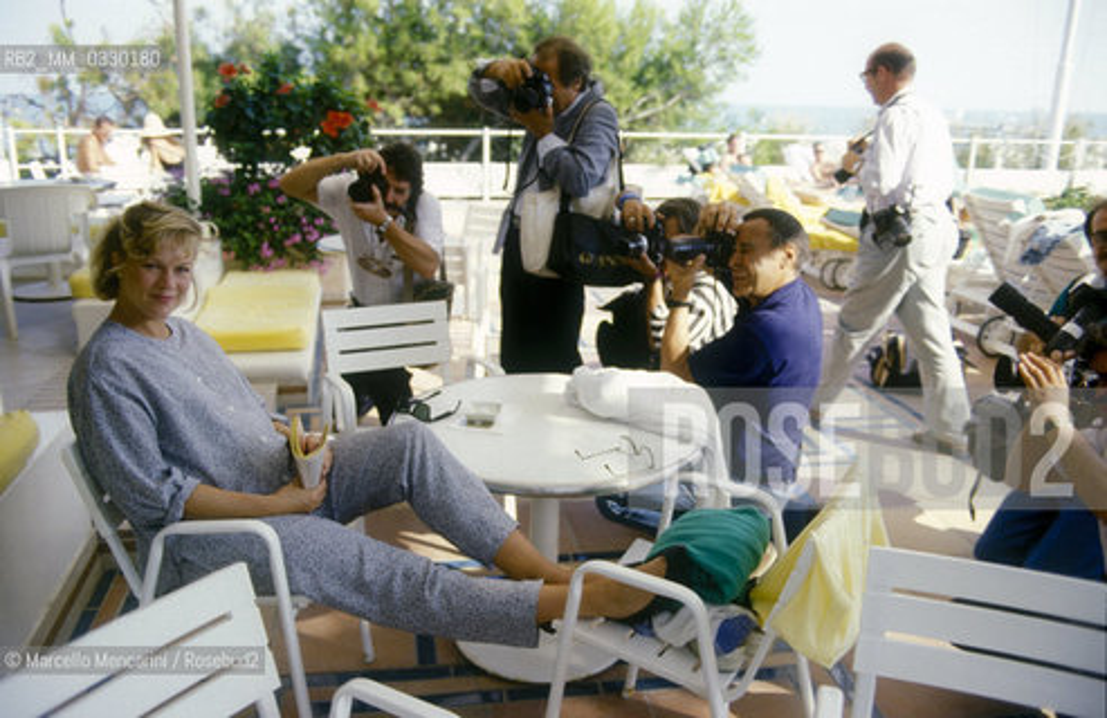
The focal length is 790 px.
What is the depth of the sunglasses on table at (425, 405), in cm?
203.9
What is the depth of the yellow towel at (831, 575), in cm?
126.1
